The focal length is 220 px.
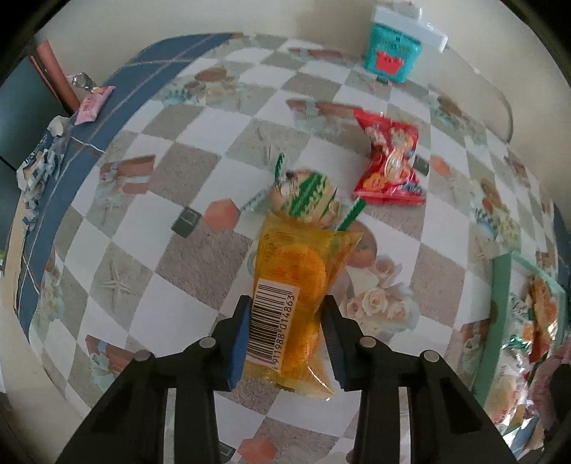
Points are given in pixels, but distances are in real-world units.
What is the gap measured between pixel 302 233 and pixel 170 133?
19.6 cm

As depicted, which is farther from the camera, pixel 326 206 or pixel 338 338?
pixel 326 206

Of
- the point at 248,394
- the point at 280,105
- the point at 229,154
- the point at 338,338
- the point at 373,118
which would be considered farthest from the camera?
the point at 280,105

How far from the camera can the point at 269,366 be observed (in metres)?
0.11

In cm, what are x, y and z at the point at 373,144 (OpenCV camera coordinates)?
(7.4, -8.4, 15.7)

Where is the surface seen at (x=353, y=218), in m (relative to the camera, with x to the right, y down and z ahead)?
(0.054, -0.021, 0.164)

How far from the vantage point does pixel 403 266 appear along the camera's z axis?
16.3cm

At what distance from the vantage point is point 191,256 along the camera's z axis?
162 mm

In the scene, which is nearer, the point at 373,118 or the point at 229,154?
the point at 373,118

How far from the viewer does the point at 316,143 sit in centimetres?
19.4

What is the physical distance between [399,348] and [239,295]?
134mm

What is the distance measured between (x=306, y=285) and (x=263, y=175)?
0.373 ft

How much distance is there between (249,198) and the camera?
6.93 inches

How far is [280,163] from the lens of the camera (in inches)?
7.28

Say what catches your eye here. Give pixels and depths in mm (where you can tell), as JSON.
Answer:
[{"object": "orange jelly pack", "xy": [293, 296], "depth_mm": 105}, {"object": "round green-striped snack", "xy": [307, 195], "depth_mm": 155}, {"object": "red snack packet", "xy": [391, 164], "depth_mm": 148}, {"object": "small pink packet", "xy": [91, 104]}]

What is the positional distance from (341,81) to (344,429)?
0.39 m

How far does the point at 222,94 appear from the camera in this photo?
21.6cm

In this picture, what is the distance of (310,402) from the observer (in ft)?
0.44
